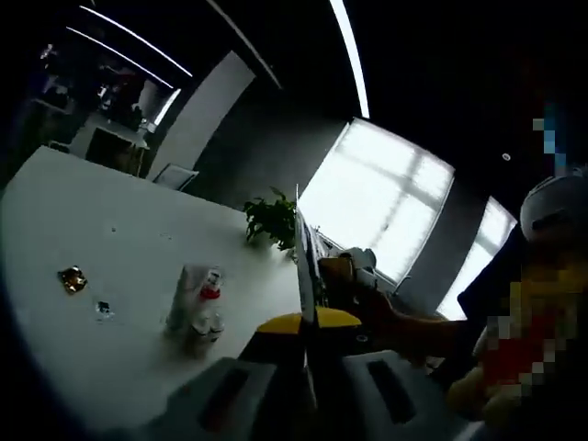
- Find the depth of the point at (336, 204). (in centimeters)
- 264.3 cm
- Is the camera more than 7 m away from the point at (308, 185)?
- no
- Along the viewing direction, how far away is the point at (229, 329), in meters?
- 0.404 m
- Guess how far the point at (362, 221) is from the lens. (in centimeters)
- 248.9 cm
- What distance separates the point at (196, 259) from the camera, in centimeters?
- 59.6 cm
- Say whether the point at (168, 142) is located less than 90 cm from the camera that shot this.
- no
